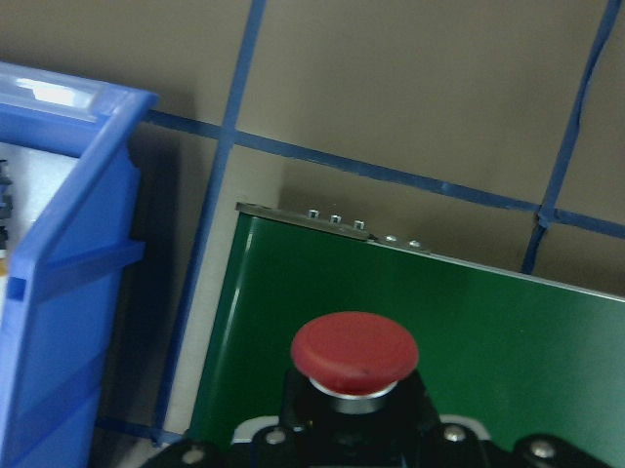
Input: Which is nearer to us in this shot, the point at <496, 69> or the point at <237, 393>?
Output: The point at <237, 393>.
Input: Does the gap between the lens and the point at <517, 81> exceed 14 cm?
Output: Yep.
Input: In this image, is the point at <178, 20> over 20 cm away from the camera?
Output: Yep.
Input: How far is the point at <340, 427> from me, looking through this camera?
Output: ~13 cm.
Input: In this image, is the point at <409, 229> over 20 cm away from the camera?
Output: Yep.
